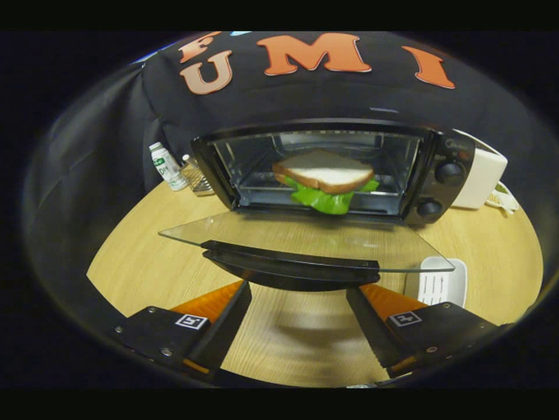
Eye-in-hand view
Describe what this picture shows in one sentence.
A two-fingered gripper faces an open black toaster oven with a sandwich inside, standing on a wooden table in front of a dark cloth with orange letters.
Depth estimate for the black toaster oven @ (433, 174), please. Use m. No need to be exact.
0.16 metres
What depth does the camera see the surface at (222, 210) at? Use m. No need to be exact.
0.38 metres
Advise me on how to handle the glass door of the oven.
Hold it by its dark handle and move it gently so the glass isn't knocked.
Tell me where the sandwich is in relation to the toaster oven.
The sandwich is inside the toaster oven.
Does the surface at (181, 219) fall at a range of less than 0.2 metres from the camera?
No
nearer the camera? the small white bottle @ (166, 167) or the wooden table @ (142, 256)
The wooden table
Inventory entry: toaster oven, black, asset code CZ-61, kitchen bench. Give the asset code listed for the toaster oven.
The asset code is CZ-61.
